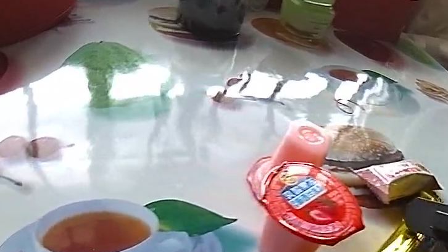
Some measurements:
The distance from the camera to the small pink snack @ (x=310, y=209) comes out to 159 mm.
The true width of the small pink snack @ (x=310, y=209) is 45 mm.
